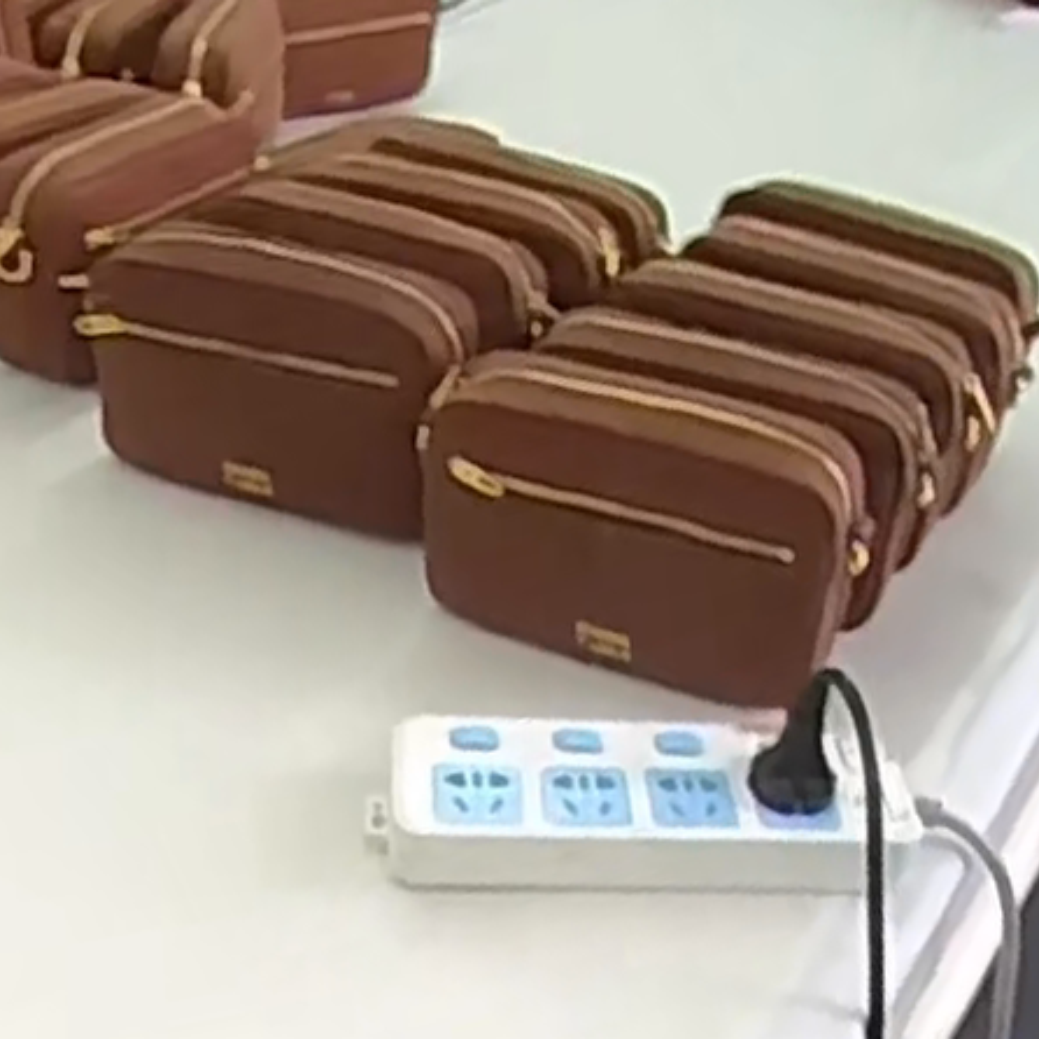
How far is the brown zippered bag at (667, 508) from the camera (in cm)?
76.2
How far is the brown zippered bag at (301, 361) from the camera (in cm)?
84.2
